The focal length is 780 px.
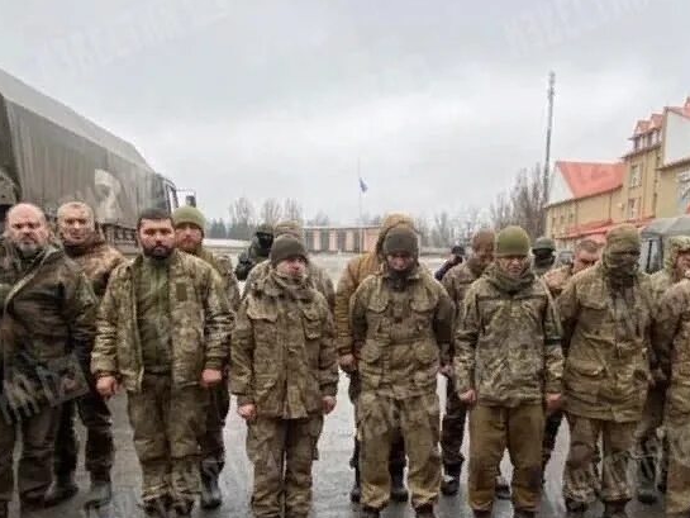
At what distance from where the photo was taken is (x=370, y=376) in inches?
169

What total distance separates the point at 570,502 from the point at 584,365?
0.79 meters

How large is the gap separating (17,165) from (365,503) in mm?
3764

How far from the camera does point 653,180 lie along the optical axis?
39703 mm

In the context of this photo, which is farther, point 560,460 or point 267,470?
point 560,460

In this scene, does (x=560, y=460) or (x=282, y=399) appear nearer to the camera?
(x=282, y=399)

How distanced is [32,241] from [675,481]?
12.4ft

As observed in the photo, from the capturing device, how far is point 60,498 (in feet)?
16.2

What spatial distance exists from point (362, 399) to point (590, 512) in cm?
161

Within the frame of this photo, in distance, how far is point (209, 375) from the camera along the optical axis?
423cm

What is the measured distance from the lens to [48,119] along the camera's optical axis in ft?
23.9

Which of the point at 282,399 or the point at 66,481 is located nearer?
the point at 282,399

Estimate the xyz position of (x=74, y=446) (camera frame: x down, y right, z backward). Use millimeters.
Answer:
(1217, -1715, -5147)

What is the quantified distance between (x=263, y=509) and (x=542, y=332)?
1793mm

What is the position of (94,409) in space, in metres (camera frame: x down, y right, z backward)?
(0.94, -1.52, -4.96)

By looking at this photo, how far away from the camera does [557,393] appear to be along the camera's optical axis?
4.10m

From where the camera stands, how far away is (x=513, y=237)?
418cm

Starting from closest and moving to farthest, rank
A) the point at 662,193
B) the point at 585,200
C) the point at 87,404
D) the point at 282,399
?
the point at 282,399 → the point at 87,404 → the point at 662,193 → the point at 585,200

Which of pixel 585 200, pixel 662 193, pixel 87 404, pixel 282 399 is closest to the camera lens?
pixel 282 399

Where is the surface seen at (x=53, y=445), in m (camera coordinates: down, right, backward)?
(1.09, -1.66, -4.65)

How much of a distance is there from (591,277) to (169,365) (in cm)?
238

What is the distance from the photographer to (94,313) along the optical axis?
4.61 metres

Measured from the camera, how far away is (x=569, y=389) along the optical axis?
4.24m
